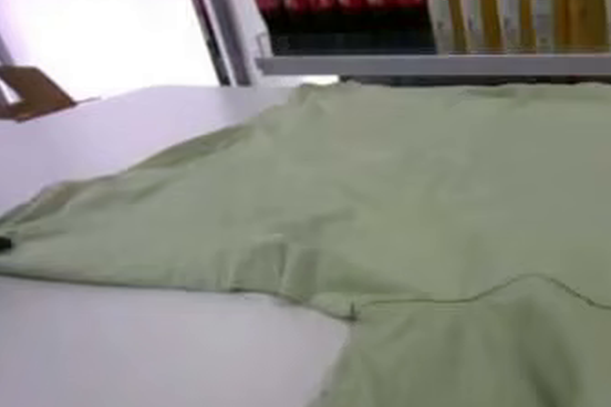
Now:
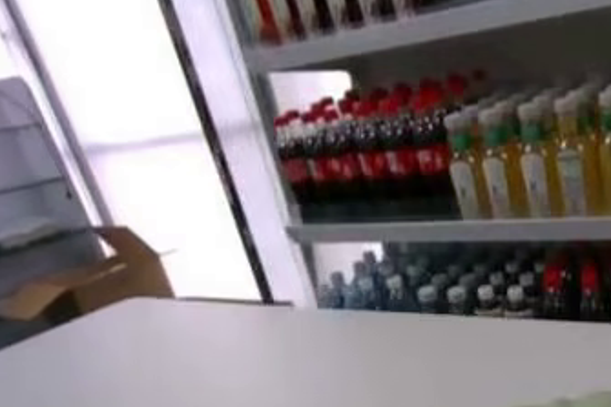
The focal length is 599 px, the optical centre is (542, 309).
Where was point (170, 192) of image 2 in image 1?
[87, 31]
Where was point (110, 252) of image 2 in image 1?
[13, 97]
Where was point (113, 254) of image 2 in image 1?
[18, 100]
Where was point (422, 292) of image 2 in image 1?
hidden
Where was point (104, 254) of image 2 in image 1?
[6, 99]
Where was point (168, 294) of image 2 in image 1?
hidden
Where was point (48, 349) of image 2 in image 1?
[107, 113]
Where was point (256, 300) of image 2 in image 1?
hidden
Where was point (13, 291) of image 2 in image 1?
out of view
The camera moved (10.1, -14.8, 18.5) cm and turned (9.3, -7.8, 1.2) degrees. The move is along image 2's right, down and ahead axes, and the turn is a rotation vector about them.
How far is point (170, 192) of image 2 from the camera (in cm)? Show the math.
In image 1: (87, 31)
Lens distortion: small
Corrected for the turn = (87, 31) rotated by (-9.3, 7.8, -1.2) degrees = (220, 167)
Parallax in x = 220 - 170 = 50 px
Pixels from centre = 220 - 542 = -322 px
Depth = (focal length * move right - pixels from centre * move ahead) / parallax = (599 * 10.1 - (-322) * 18.5) / 50 = (6049.9 - (-5957)) / 50 = 12006.9 / 50 = 240.1 cm
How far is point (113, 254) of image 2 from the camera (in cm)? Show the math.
In image 1: (18, 100)
Lens distortion: too large to triangulate
Depth ~ 266.6 cm
